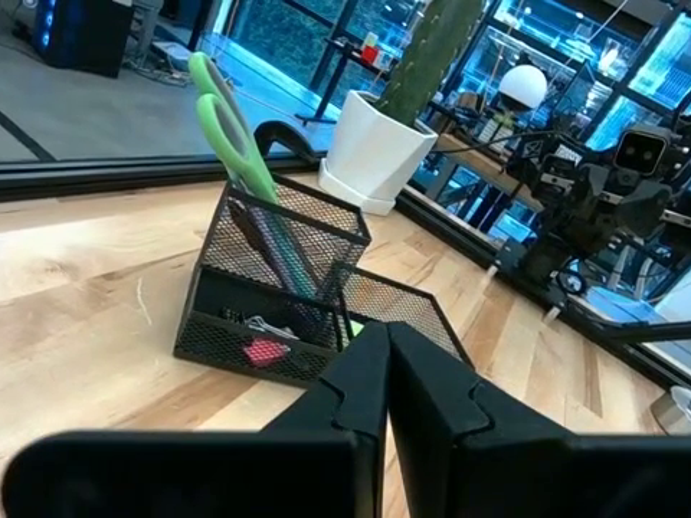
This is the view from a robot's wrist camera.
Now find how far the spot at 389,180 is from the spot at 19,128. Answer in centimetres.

216.4

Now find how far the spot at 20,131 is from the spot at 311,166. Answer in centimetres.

201.3

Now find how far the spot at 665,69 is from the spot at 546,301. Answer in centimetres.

449.5

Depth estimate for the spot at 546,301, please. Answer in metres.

0.686

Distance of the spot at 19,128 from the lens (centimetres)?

210.9

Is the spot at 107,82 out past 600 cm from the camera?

No.

